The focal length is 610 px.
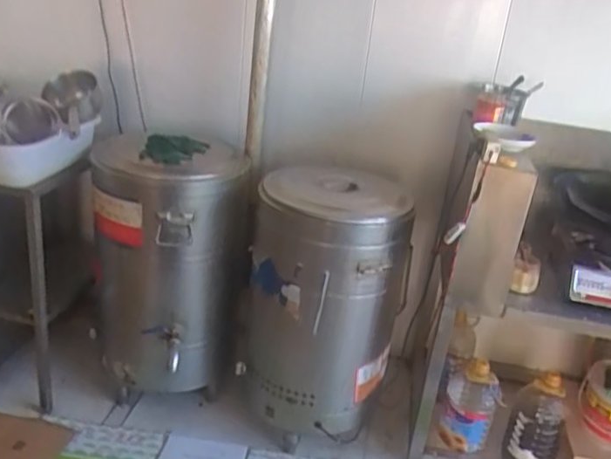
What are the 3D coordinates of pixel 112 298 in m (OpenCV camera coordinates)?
(-0.554, 0.196, 1.760)

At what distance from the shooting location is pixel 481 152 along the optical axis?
138.5 centimetres

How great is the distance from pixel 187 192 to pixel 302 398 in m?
0.641

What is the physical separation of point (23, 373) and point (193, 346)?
0.523m

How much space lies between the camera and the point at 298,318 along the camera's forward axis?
159.8cm

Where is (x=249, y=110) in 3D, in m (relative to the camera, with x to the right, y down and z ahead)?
(-0.171, -0.365, 1.871)

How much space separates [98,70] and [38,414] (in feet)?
3.561

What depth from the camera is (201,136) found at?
1.912 meters

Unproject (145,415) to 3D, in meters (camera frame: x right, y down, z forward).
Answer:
(-0.483, 0.561, 1.848)

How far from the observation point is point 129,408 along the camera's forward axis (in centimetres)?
185.8

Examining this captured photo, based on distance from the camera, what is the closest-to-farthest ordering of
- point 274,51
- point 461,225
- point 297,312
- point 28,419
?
point 461,225 → point 297,312 → point 28,419 → point 274,51

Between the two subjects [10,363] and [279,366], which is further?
[10,363]

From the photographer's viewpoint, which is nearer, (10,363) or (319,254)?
(319,254)

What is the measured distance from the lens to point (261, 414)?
1.729 m

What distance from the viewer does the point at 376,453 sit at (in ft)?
5.819

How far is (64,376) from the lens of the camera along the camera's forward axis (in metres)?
1.908

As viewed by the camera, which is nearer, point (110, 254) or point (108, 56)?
point (110, 254)

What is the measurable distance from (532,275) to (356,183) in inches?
21.39

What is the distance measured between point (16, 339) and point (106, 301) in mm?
264

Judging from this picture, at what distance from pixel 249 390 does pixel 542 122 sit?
123.8 cm

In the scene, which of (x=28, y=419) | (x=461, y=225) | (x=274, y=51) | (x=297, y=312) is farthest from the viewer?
(x=274, y=51)

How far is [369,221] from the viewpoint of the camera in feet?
4.961

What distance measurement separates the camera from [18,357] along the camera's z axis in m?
1.847
